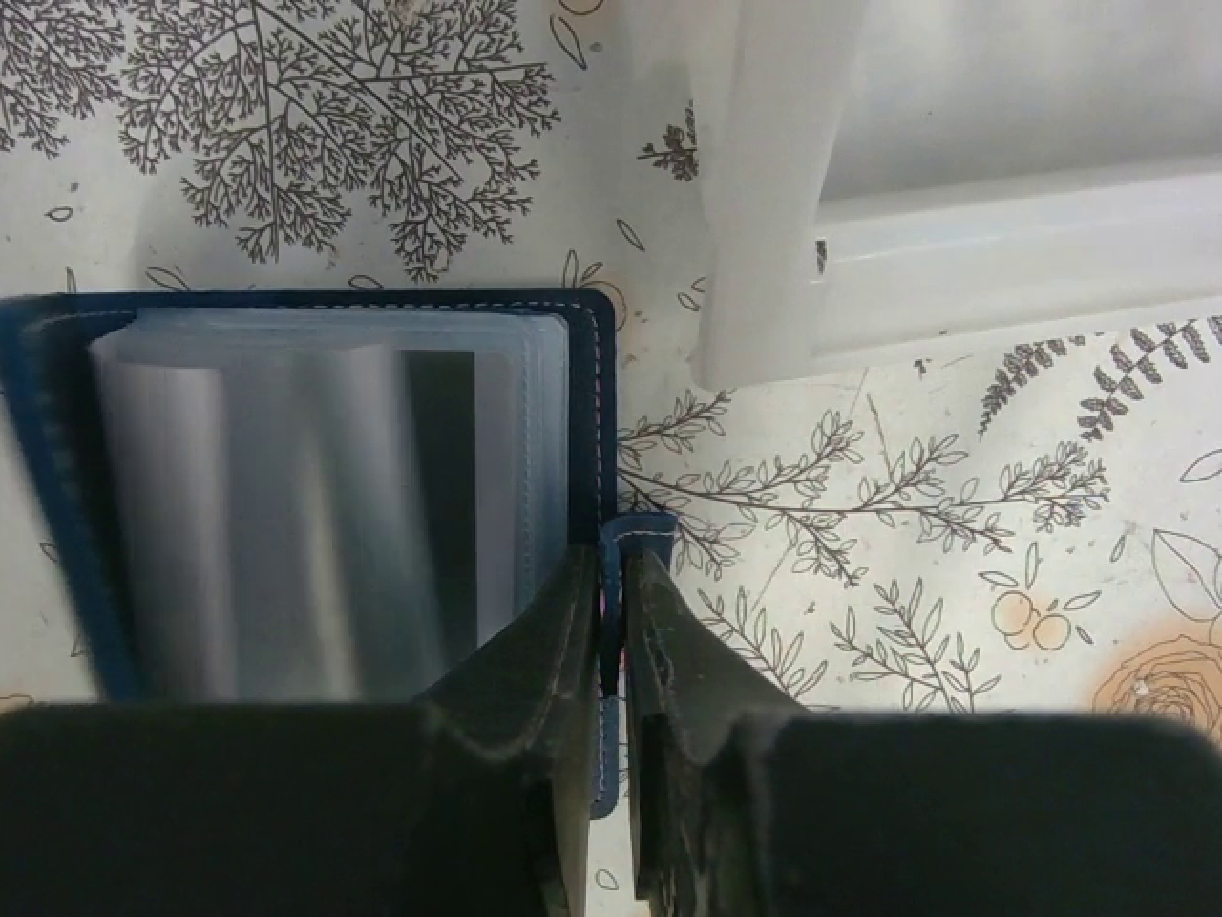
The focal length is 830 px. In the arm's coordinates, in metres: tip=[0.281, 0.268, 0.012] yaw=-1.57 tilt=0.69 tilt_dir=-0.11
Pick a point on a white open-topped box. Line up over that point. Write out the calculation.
White open-topped box: pixel (1177, 191)
Where the gripper would land: (607, 555)
Offset right in the image ≈ 0.074 m
Offset up in the image ≈ 0.061 m
Image right, in the arm's axes = (cos(yaw), sin(yaw)) = (cos(-1.57), sin(-1.57)) = (0.001, -1.000)
Image up, in the arm's axes = (-sin(yaw), cos(yaw)) = (1.000, 0.001)
Move = offset right × image right + offset up × image up = 0.074 × (0.001, -1.000) + 0.061 × (1.000, 0.001) = (0.061, -0.074) m
New position = tip + move = (0.281, 0.268) + (0.061, -0.074) = (0.342, 0.194) m
Length of the move = √(0.061² + (-0.074)²) = 0.096 m
Lined up before moving (within 0.02 m)? 0.096 ≥ 0.02, so no
